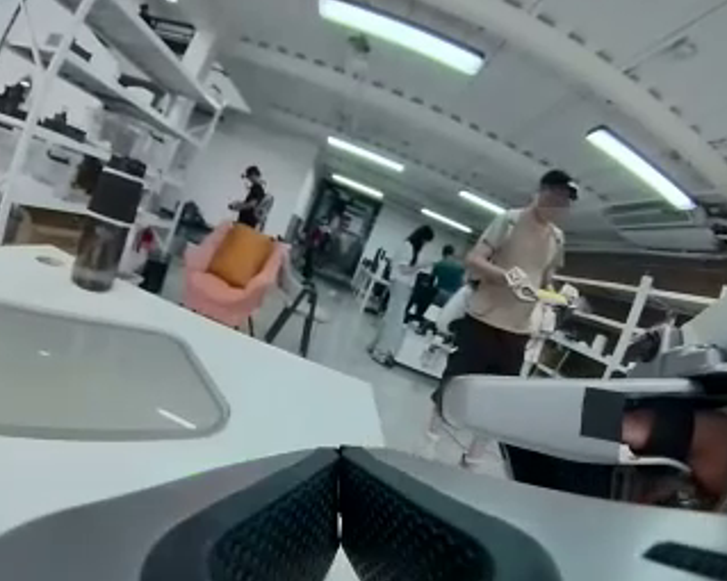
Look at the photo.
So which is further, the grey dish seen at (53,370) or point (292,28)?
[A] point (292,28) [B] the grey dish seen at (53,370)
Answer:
A
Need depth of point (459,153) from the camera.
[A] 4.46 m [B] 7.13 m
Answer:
A
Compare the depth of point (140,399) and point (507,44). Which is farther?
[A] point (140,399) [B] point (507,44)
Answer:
B
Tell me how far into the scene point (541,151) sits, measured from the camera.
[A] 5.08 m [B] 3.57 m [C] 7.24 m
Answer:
B
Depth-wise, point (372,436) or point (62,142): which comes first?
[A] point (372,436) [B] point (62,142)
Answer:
A
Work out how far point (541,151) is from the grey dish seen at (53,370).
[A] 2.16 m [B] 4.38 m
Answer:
B
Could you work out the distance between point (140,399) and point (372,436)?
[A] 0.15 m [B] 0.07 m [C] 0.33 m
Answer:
C
